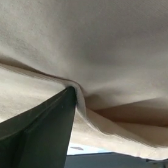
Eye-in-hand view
Q: Need to know the nearer one: the cloth at [126, 5] or the surface at [143, 142]. Tell me briefly.
A: The cloth at [126, 5] is nearer the lens.
Q: Can you tell me whether the surface at [108, 111] or the surface at [31, 85] is closer to the camera? Tell me briefly.
A: Going with the surface at [31, 85].
Q: What's farther from the viewpoint: the surface at [8, 36] or the surface at [140, 123]? Tell me briefly.
A: Farther: the surface at [140, 123]
Q: what's the real distance the surface at [78, 51] to the surface at [31, 85]
Report lengths in inches. Roughly is fine. Tell me briefly.
A: I'd say 2 in.
Q: Taking the surface at [78, 51] as the closer one, how much farther is the surface at [102, 125] (inches)? Roughly is fine. Tell me briefly.
A: Depth difference is 2 in.
